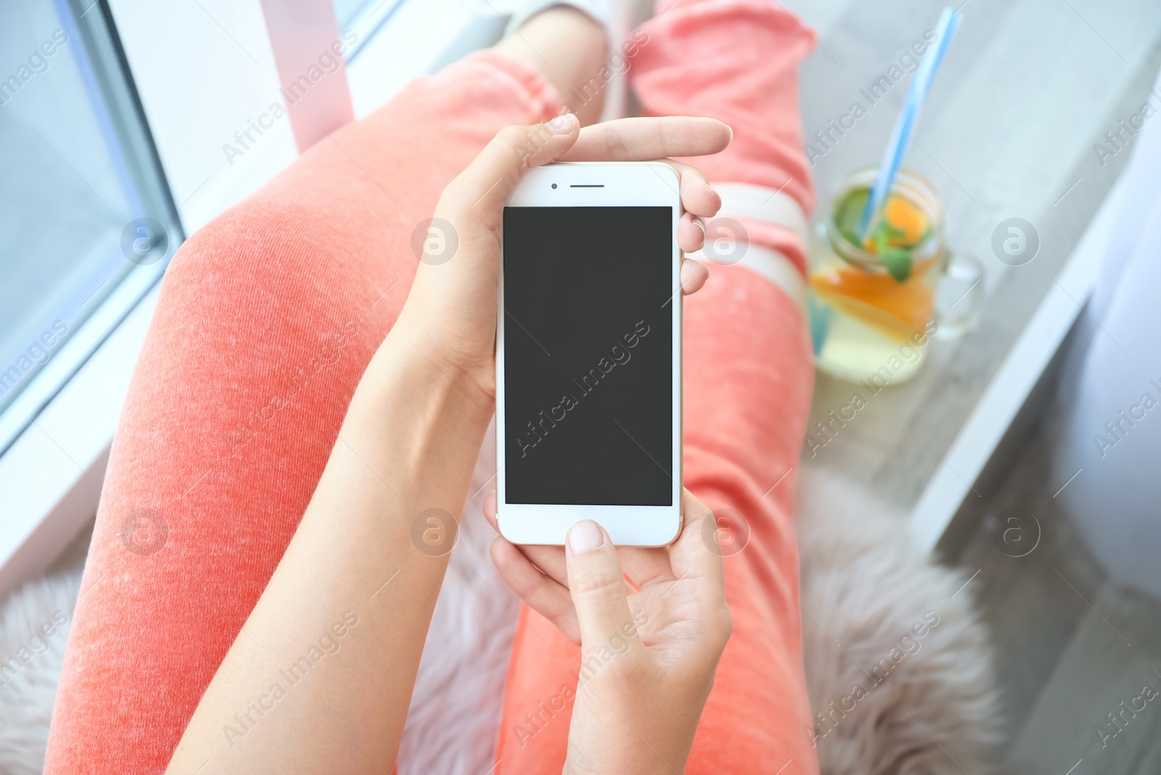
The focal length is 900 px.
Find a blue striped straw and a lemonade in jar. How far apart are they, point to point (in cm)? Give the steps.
Blue striped straw: at (908, 115), depth ≈ 39.2 cm
Lemonade in jar: at (876, 279), depth ≈ 48.2 cm
Gap across the image ≈ 6.3 cm
Depth gap = 48.2 − 39.2 = 9.0 cm
Distance = √(gap across the image² + depth gap²) = √(6.3² + 9.0²) = 11.0 cm
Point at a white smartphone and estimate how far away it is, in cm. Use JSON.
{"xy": [590, 354], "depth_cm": 34.5}
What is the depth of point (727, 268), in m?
0.45
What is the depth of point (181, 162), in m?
0.45
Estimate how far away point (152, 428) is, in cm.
34.0
